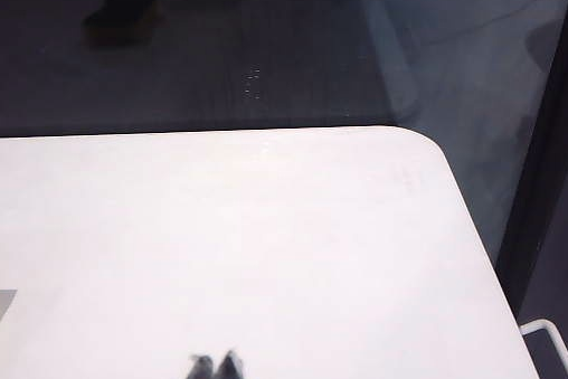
fingertip plane to the white rail @ x=567, y=365 (m) = 0.13
claw alignment to the white rail @ x=567, y=365 (m) = right: 0.18, then down: 0.18
